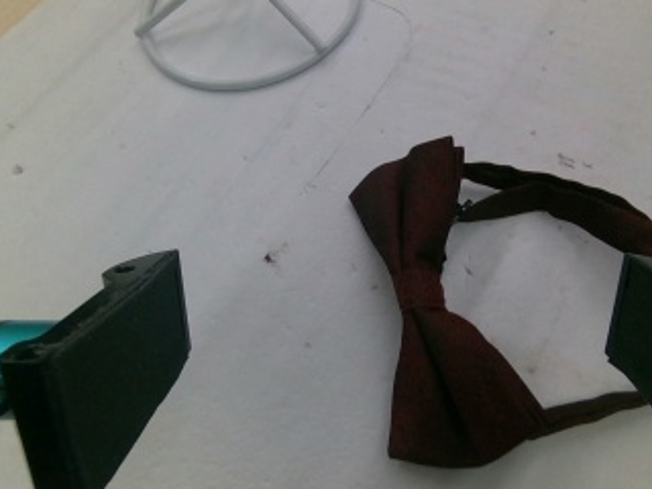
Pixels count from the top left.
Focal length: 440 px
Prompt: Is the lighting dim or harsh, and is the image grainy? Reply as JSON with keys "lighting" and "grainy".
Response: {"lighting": "dim", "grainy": true}

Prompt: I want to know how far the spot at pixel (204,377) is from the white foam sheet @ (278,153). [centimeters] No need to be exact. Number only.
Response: 11

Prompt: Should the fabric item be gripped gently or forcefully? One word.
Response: Gently

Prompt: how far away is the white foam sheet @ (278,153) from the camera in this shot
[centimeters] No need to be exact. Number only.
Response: 23

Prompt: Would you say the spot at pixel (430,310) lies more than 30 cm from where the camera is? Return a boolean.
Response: false

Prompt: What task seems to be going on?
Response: Picking up a bow tie

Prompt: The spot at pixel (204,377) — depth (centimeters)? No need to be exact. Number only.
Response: 19

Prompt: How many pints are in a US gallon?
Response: There are 8 pints in a US gallon.

